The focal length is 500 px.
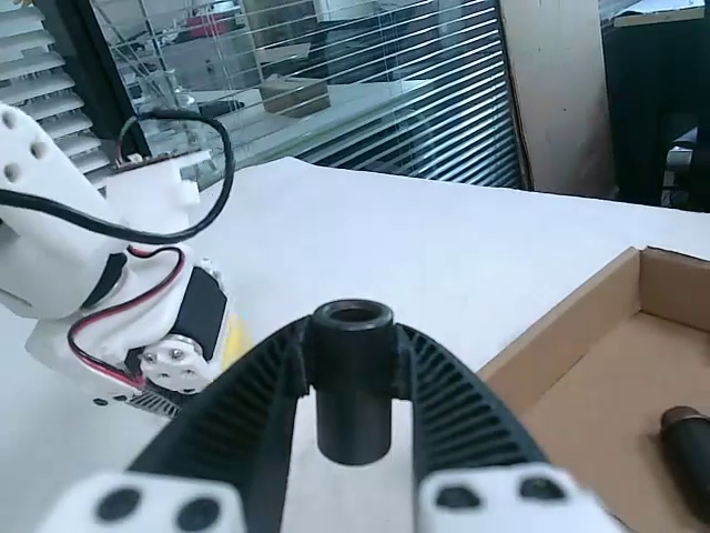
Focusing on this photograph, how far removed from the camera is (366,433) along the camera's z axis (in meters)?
0.125

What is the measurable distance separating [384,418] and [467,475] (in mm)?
49

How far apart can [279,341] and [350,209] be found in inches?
16.68

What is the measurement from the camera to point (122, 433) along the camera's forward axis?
0.943 ft

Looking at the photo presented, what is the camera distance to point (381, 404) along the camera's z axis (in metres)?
0.124

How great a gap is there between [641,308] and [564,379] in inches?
3.04

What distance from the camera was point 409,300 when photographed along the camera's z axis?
1.190 ft

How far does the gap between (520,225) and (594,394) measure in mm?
210

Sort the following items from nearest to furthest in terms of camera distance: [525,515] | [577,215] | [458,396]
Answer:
[525,515]
[458,396]
[577,215]

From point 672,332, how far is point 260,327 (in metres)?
0.262

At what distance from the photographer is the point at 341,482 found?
236mm

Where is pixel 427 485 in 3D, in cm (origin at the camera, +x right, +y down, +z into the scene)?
(1.0, 3.3, 7.6)

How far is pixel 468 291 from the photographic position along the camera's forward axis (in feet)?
1.187

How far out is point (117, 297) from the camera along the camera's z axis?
0.235 meters

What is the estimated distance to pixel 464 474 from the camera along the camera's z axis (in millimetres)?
79

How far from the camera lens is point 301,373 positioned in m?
0.117

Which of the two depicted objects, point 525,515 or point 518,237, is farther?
point 518,237

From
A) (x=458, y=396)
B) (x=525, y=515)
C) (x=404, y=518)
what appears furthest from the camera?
(x=404, y=518)

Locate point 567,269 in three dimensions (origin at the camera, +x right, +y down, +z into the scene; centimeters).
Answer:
(15.0, 0.2, 36.8)

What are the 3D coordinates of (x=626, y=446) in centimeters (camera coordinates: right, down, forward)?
(12.0, 8.2, 22.9)

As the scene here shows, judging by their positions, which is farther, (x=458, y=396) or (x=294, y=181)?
(x=294, y=181)

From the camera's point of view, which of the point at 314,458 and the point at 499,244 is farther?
the point at 499,244

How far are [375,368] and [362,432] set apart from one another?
1.8 centimetres
